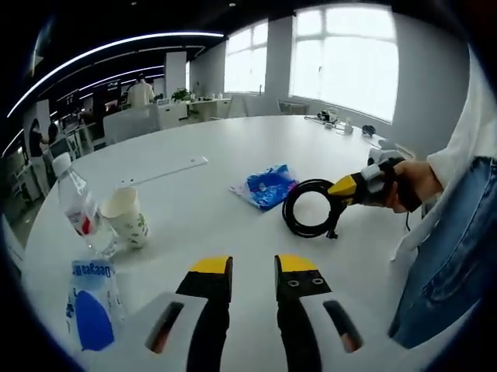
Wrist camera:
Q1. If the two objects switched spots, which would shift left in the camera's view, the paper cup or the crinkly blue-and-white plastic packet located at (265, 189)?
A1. the crinkly blue-and-white plastic packet

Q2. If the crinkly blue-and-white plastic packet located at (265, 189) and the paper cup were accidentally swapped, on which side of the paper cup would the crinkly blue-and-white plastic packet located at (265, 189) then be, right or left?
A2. left

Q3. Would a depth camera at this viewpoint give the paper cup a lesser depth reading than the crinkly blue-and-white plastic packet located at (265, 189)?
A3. yes

